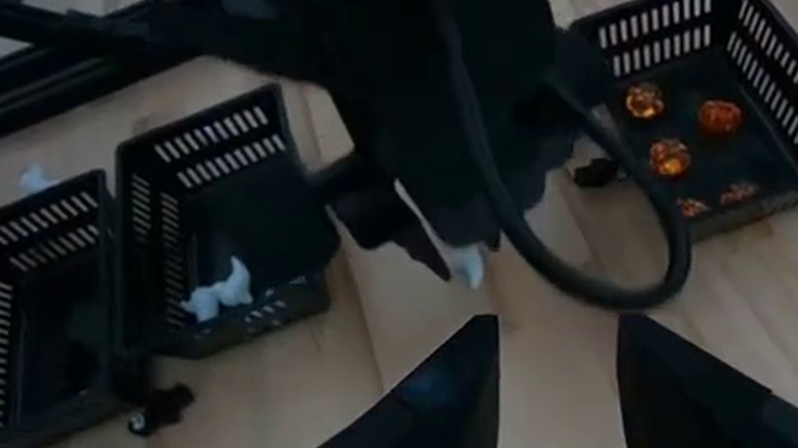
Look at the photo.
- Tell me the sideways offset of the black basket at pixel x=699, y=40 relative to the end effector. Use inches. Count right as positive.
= 5
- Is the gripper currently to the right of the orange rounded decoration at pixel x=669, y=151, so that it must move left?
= No.
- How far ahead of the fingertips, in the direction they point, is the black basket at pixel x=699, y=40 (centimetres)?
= 34
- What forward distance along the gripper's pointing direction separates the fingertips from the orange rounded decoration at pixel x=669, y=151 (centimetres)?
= 28
